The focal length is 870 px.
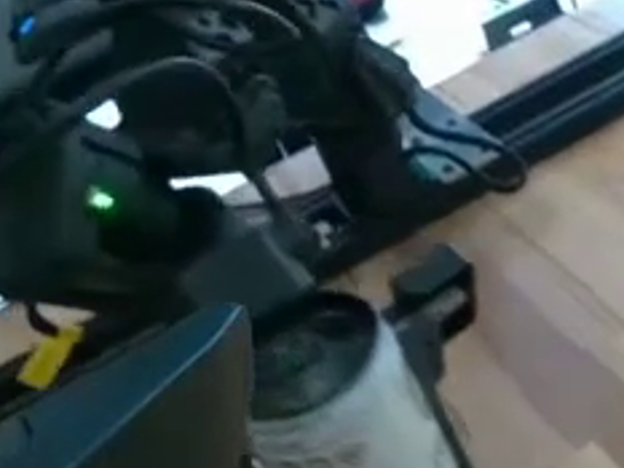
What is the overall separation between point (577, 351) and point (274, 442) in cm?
21.6

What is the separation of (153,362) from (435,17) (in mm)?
2941

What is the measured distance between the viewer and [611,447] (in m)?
0.388

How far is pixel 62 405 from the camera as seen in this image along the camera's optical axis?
0.081 metres

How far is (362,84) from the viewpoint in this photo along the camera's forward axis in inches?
20.36

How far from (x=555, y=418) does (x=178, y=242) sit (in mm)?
197

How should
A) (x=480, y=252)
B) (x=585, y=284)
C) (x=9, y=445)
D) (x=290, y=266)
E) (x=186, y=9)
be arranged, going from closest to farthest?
(x=9, y=445)
(x=290, y=266)
(x=186, y=9)
(x=585, y=284)
(x=480, y=252)

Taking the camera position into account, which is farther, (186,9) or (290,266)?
(186,9)

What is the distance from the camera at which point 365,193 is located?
0.574 metres

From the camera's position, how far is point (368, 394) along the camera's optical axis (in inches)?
11.12

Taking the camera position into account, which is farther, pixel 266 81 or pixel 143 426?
pixel 266 81

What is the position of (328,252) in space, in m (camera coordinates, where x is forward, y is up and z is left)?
(0.578, -0.012, -0.013)

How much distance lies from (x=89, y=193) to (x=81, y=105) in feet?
0.123

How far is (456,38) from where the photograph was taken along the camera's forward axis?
8.857ft

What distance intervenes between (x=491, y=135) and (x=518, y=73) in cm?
9.5

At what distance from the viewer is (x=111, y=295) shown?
36.6cm

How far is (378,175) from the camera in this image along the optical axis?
567mm

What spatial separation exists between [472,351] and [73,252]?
22.8cm

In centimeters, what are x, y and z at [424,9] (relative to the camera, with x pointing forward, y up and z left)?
(299.5, 79.0, -39.9)

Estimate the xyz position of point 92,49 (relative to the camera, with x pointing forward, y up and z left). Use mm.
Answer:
(418, 86, 100)

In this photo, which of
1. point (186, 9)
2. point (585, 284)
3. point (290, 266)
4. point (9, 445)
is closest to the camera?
point (9, 445)

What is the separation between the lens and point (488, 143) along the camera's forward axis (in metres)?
0.586

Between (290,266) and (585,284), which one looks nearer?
(290,266)
